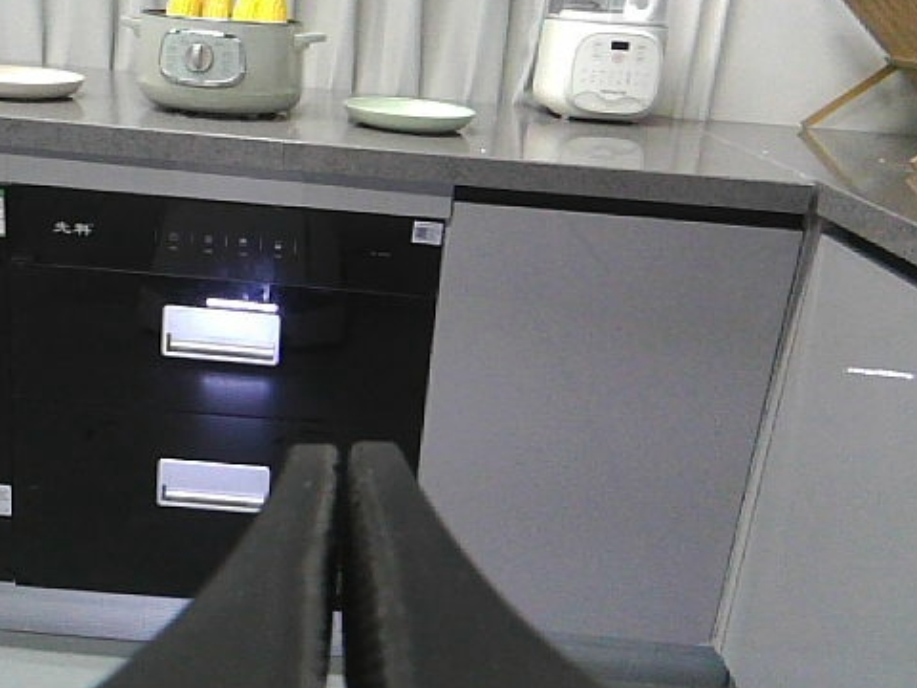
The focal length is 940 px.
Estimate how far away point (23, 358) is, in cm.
133.8
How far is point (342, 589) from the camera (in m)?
0.10
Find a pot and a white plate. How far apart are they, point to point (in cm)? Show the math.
Pot: at (197, 64), depth ≈ 129.3 cm
White plate: at (52, 79), depth ≈ 143.1 cm
Difference in the image plane ≈ 24.0 cm
Depth difference = 143.1 - 129.3 = 13.8 cm
Straight-line distance = √(difference in the image plane² + depth difference²) = √(24.0² + 13.8²) = 27.7 cm
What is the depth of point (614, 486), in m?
1.37
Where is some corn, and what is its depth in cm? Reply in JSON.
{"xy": [184, 2], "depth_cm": 142.3}
